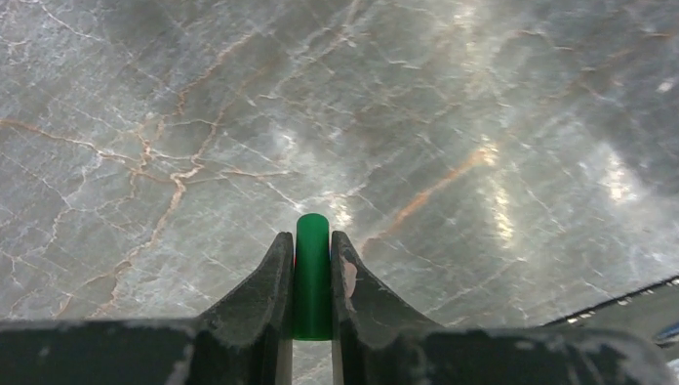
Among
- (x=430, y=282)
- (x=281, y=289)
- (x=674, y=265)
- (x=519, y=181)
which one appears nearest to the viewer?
(x=281, y=289)

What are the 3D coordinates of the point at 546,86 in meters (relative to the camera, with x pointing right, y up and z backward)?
(0.086, 0.044, -0.178)

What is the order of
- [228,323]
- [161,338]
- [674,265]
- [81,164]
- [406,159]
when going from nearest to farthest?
[161,338] → [228,323] → [81,164] → [406,159] → [674,265]

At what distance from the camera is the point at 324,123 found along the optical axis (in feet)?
0.55

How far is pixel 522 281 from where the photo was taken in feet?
0.85

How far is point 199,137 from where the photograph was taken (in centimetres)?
16.1

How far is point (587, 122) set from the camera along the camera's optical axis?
194 millimetres

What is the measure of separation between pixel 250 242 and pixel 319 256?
0.269ft

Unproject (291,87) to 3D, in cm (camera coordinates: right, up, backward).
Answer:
(-1.8, 3.9, -15.6)

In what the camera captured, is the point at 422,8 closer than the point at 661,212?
Yes

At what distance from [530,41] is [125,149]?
0.16 m

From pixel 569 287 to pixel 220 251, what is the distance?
8.57 inches

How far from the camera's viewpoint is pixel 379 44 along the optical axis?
0.502 feet

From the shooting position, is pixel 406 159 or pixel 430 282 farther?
pixel 430 282

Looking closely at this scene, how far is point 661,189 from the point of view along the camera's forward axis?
0.759ft

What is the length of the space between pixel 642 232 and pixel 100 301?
301 mm

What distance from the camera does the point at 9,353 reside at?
34mm

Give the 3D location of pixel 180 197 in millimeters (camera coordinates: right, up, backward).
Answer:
(-68, -2, -177)

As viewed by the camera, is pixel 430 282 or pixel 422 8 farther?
pixel 430 282

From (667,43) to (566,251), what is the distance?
12.0 centimetres

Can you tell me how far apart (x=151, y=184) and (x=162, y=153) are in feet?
0.05

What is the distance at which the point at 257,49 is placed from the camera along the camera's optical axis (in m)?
0.14

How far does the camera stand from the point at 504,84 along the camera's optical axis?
0.17 m
